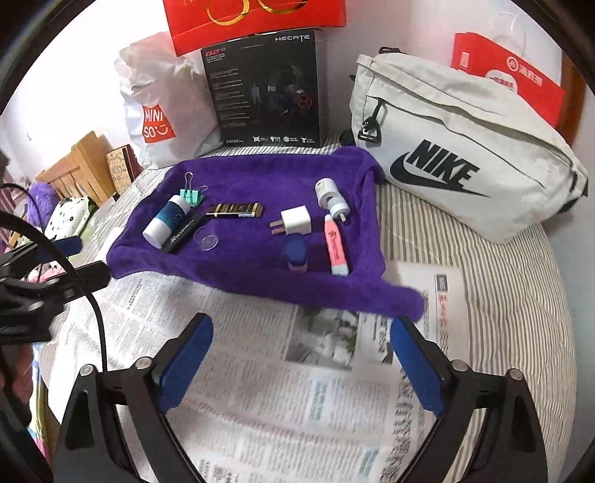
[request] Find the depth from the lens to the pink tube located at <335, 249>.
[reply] 9.4 in
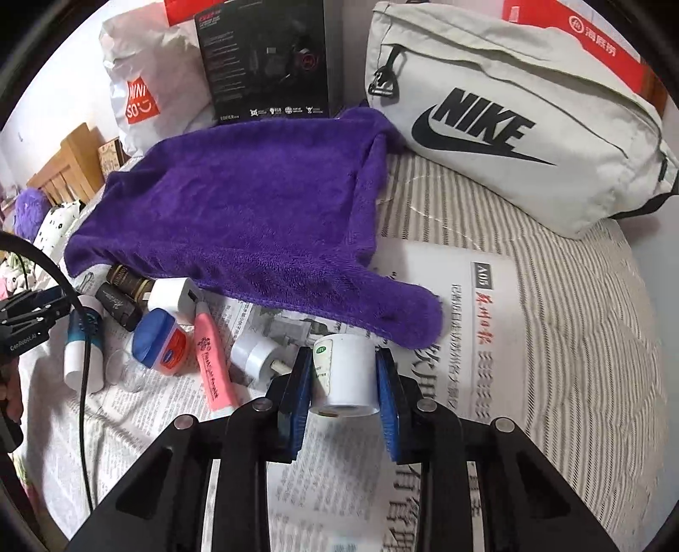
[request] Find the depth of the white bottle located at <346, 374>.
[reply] 3.7 in
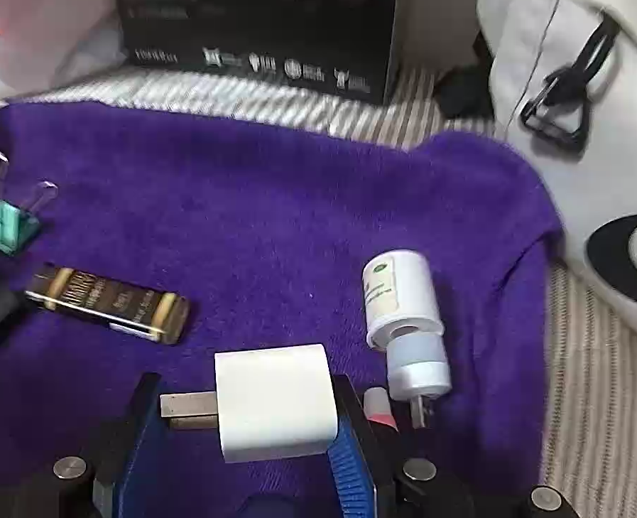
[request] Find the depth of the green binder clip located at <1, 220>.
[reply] 7.5 in
